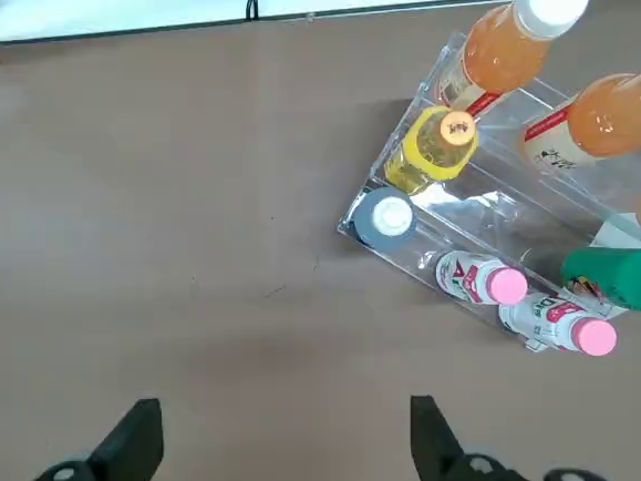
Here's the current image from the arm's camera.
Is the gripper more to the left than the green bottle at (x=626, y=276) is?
yes
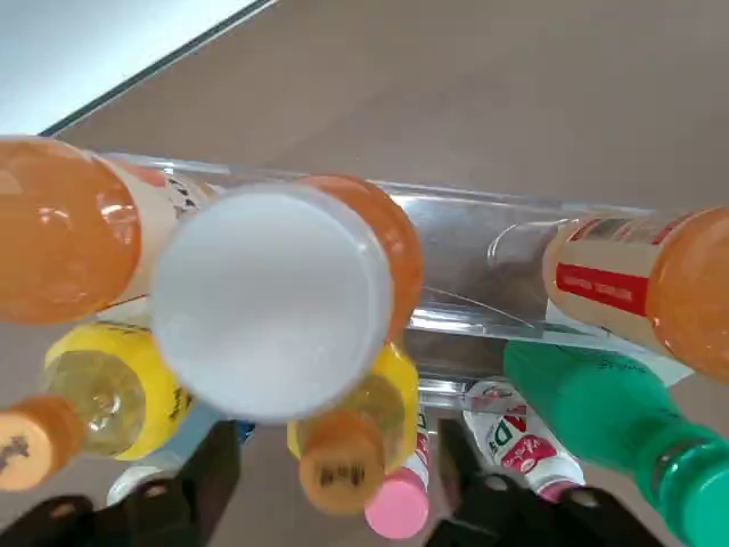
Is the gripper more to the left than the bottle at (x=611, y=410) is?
yes
